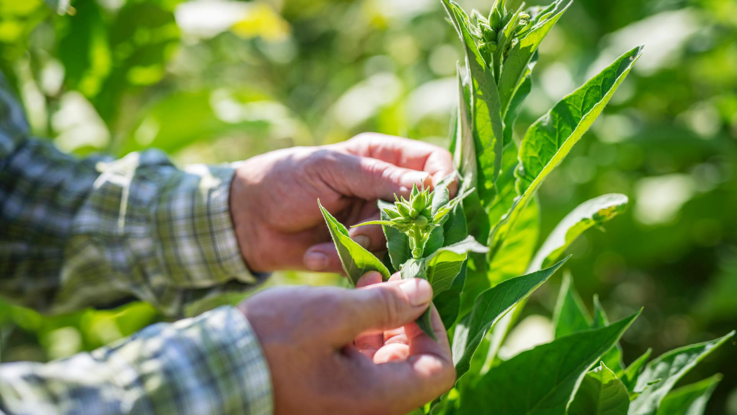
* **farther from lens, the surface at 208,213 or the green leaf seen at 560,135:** the surface at 208,213
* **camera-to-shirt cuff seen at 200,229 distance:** 69.7 cm
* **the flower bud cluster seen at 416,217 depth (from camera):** 46.3 cm
